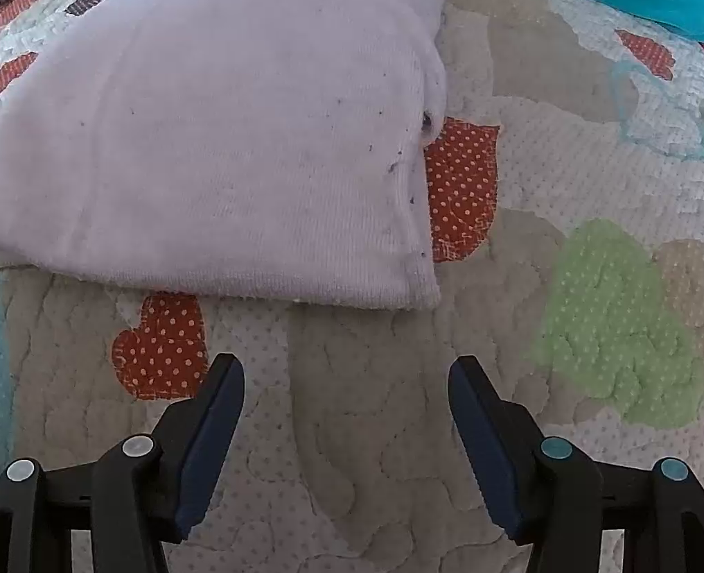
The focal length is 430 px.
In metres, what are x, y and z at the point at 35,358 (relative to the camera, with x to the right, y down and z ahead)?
(-0.127, 0.032, 0.136)

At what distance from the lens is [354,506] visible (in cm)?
11.8

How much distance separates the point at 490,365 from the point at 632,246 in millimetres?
95

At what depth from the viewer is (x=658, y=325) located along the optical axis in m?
0.145

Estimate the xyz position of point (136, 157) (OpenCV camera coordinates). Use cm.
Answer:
(-8.2, -4.7, 14.1)

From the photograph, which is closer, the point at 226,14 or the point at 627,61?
the point at 226,14

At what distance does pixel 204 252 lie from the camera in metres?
0.131

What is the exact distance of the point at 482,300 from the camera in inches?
5.93

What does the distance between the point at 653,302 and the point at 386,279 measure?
0.400ft

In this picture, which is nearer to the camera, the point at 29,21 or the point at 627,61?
the point at 627,61

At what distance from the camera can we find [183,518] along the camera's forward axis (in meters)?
0.065

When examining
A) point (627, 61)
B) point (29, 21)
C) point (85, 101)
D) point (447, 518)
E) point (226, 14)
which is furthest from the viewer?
point (29, 21)

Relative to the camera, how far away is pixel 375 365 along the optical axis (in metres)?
0.139

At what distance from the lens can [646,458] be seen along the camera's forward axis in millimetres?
120

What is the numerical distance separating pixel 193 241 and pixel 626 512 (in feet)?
0.459

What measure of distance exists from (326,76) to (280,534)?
0.544ft

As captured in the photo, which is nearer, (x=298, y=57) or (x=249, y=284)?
(x=249, y=284)

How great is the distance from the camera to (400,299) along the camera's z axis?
129mm

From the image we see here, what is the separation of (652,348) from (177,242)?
184 millimetres

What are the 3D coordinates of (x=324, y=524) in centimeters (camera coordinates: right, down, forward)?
(-0.8, 7.3, 11.5)

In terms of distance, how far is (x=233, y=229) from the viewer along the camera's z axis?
133 mm

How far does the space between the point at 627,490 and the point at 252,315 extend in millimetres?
126

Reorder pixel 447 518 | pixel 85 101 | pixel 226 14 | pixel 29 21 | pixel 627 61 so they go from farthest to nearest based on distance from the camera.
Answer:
1. pixel 29 21
2. pixel 627 61
3. pixel 226 14
4. pixel 85 101
5. pixel 447 518
